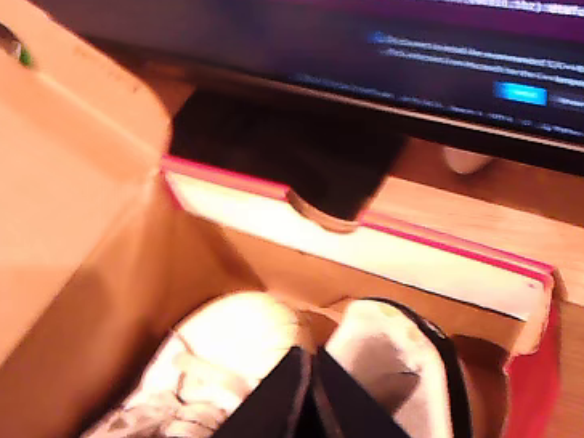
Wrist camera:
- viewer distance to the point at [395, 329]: 300 mm
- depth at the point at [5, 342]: 324 mm
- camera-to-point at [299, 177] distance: 491 mm
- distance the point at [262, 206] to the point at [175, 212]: 63 mm
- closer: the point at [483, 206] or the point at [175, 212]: The point at [175, 212]
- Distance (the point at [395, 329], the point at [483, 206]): 169 mm
